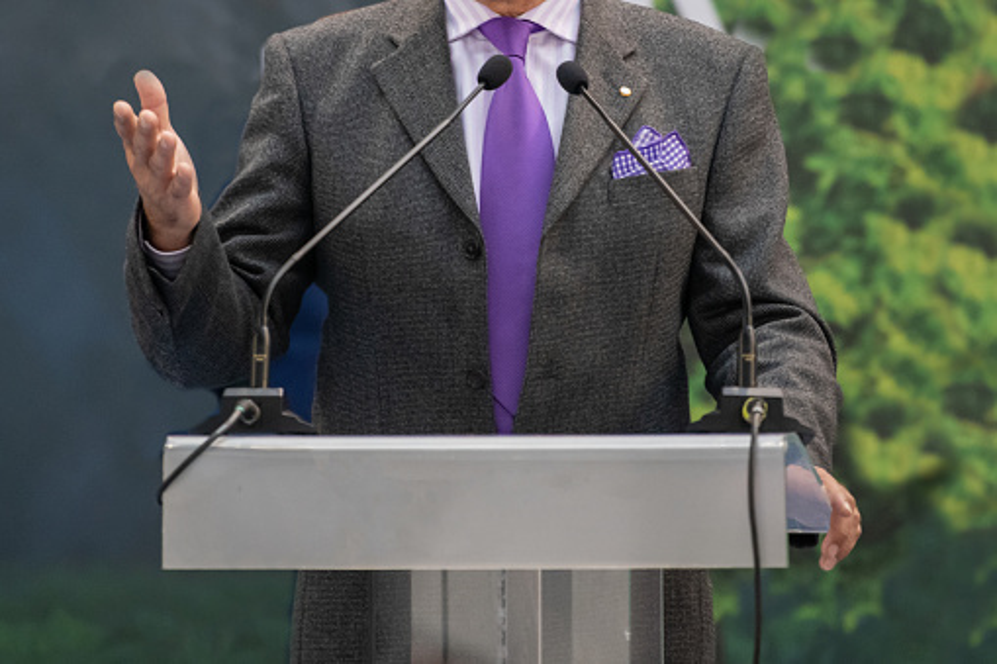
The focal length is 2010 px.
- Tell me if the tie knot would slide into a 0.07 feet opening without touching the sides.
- no
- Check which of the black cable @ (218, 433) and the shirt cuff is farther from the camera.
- the shirt cuff
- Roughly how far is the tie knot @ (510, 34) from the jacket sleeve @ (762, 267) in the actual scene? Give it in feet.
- approx. 1.2 feet
